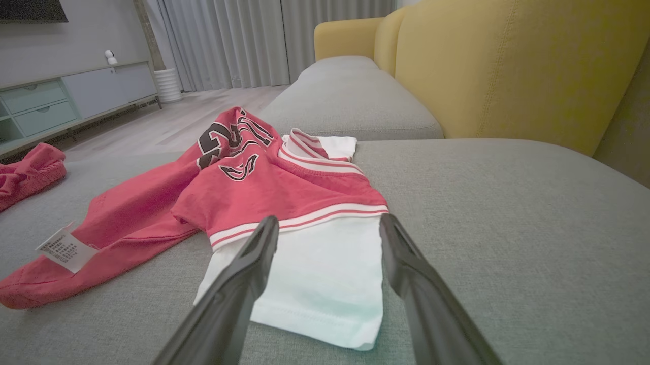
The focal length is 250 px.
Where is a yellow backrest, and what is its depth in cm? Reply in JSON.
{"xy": [515, 67], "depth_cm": 47.6}
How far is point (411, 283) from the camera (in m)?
0.08
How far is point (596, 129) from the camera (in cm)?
51.6
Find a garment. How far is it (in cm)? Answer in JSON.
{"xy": [46, 156], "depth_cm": 37.7}
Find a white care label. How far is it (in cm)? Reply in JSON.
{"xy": [64, 250], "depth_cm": 19.1}
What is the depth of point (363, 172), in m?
0.33
